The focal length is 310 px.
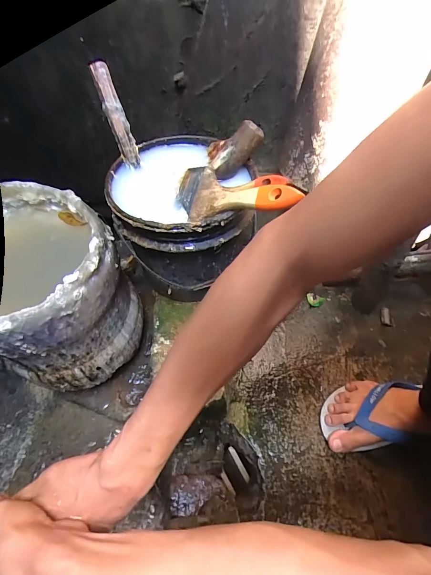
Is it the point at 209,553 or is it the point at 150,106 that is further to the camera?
the point at 150,106

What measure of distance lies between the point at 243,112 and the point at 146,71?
6.29 inches

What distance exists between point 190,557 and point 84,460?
0.142 metres

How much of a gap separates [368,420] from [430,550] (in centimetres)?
28.8

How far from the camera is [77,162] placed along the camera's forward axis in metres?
0.566

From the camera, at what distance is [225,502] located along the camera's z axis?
420 millimetres

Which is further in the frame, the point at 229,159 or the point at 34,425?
the point at 34,425

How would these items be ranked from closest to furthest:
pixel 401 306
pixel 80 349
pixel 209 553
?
pixel 209 553 → pixel 80 349 → pixel 401 306

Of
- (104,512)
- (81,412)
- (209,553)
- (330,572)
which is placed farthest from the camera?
(81,412)

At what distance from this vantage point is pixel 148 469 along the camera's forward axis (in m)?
0.272

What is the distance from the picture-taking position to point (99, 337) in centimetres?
47.4

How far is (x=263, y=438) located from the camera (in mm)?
475

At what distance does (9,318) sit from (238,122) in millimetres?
445

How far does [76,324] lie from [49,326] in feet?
0.115

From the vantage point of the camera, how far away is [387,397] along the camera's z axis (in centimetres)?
48.3

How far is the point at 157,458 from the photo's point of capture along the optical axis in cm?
27.1

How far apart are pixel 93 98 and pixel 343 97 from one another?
0.371m

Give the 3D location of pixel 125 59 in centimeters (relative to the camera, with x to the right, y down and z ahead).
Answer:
(-13.0, -32.7, 45.0)

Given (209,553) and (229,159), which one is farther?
(229,159)

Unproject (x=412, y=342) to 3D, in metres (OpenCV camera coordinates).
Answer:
(0.367, 0.102, 0.585)

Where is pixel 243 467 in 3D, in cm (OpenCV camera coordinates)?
(4.5, 29.0, 50.7)

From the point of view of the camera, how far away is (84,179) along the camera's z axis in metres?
0.592

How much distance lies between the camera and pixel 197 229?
362mm
